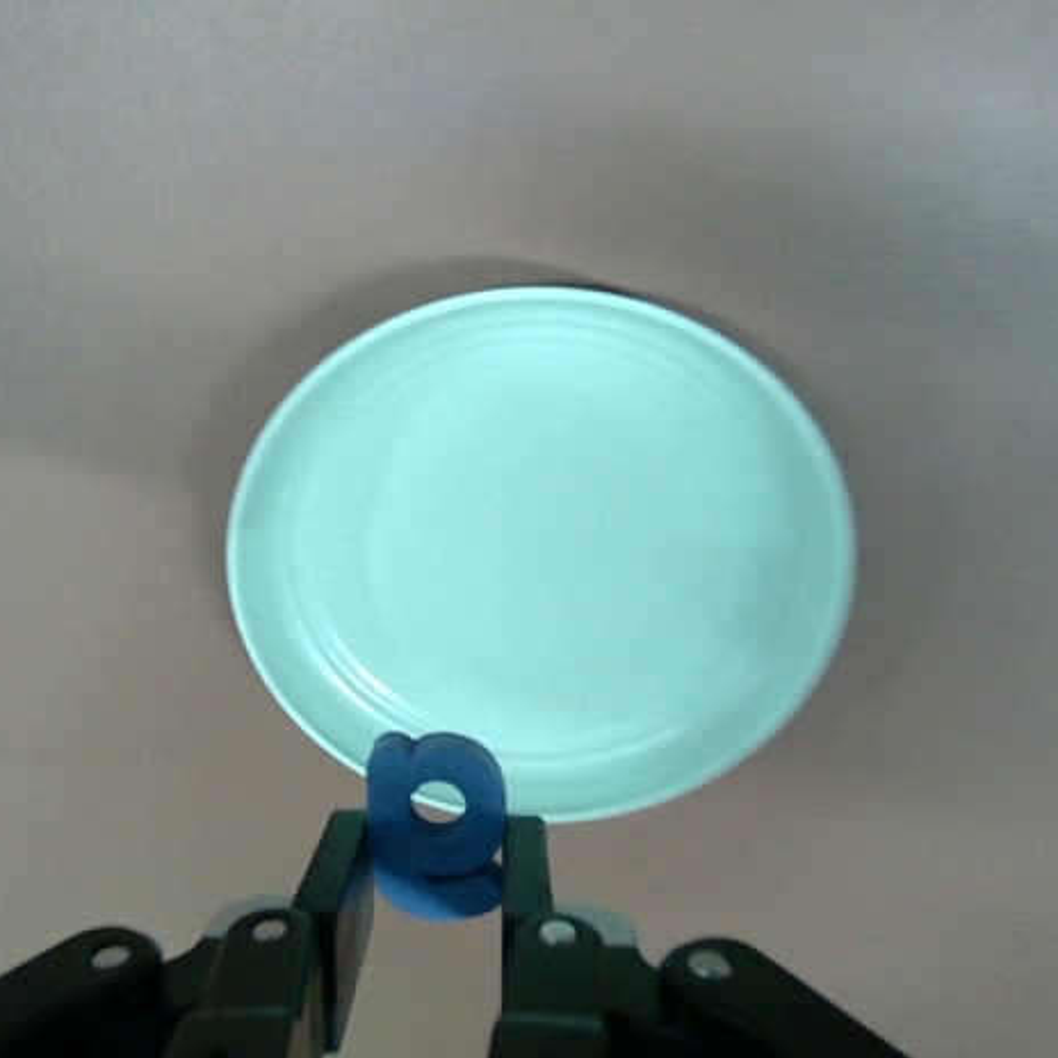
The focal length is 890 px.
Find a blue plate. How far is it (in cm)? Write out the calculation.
Location: (541, 525)
Endpoints: (245, 468), (842, 626)
Apparent span = sqrt((842 - 245)^2 + (626 - 468)^2) = 618 px
Physical span ≈ 19.6 cm
Distance = focal length * physical span / apparent span = 890 * 19.6 / 618 = 28.2 cm
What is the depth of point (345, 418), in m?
0.279
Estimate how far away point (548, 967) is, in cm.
11.0
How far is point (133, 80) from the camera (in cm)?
24.2
